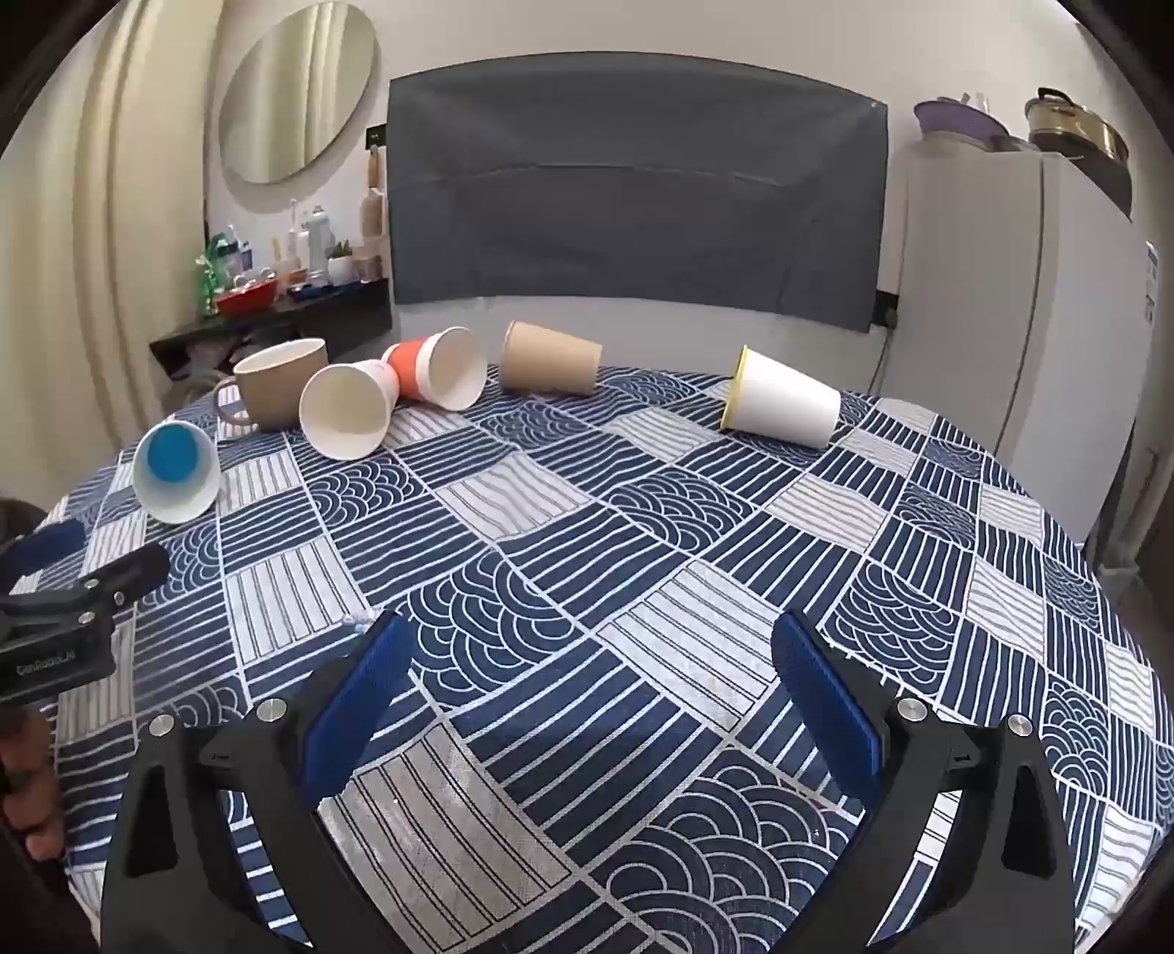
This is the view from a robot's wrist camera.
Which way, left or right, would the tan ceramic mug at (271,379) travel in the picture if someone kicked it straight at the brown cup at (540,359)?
Right

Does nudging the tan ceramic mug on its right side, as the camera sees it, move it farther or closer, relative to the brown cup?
Farther

